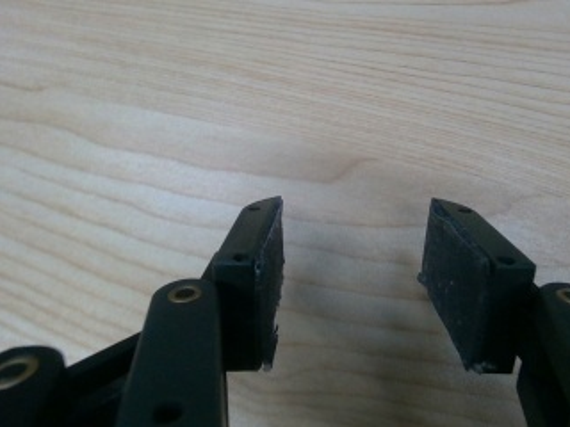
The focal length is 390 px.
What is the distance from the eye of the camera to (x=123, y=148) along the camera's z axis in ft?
0.475

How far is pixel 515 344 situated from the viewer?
0.068m

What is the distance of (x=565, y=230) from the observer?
11.0cm

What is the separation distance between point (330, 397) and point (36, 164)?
130 mm

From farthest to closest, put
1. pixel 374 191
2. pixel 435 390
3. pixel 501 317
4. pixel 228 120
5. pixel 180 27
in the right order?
pixel 180 27
pixel 228 120
pixel 374 191
pixel 435 390
pixel 501 317

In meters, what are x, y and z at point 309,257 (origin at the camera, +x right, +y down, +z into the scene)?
(0.008, 0.013, 0.117)

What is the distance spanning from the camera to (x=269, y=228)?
0.279 feet

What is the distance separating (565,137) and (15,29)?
0.231 meters

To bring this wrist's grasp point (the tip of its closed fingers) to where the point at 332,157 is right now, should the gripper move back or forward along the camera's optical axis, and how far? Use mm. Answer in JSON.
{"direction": "forward", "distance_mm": 20}

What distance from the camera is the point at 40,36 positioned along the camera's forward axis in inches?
7.05

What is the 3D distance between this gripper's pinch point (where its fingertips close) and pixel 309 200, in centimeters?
2.1

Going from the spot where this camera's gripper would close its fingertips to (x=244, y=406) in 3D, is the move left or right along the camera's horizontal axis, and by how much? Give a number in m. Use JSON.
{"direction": "left", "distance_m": 0.028}

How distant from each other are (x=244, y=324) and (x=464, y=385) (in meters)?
0.063

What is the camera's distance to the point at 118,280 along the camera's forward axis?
0.122 meters

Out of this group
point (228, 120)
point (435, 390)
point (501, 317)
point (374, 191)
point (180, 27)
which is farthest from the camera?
point (180, 27)

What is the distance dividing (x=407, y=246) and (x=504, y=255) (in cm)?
4.8

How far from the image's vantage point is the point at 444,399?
0.096 meters

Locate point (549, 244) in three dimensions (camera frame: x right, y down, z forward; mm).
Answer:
(79, 9, 109)

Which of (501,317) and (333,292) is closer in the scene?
(501,317)

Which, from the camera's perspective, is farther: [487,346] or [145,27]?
[145,27]

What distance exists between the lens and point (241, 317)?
73 millimetres

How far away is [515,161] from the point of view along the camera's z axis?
122 mm

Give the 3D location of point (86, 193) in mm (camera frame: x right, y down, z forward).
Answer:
(-68, -7, 138)

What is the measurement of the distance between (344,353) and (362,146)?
6.8 centimetres

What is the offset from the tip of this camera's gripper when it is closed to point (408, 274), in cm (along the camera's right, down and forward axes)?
(1.8, 1.2, -0.1)

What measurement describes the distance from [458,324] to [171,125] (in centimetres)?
11.8

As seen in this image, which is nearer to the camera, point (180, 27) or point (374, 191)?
point (374, 191)
